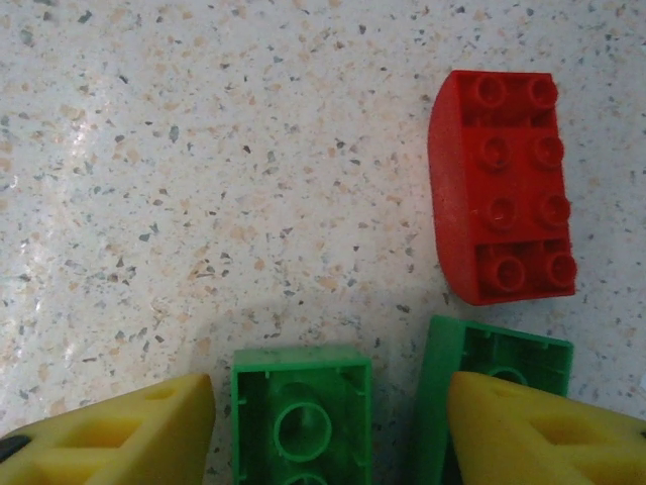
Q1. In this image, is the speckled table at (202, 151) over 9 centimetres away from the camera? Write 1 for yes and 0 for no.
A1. 1

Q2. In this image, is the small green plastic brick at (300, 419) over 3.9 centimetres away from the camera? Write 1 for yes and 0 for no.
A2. 1

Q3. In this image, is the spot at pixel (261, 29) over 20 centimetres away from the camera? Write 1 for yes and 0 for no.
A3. 0

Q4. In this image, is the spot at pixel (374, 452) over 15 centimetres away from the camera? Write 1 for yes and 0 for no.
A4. 0

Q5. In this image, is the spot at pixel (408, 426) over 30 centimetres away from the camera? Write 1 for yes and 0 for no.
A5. 0

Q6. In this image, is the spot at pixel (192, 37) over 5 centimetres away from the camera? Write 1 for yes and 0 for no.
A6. 1

